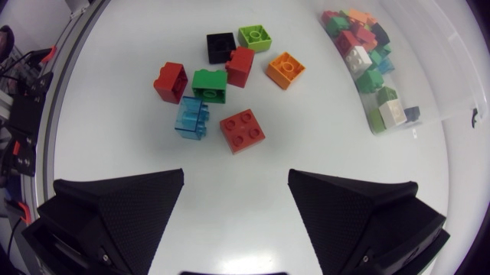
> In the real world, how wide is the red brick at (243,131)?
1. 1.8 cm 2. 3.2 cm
2
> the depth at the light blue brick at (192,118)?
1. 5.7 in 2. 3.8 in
1
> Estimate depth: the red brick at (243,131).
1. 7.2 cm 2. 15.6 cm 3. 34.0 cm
2
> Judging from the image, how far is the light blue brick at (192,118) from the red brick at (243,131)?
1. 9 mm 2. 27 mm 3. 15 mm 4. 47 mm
4
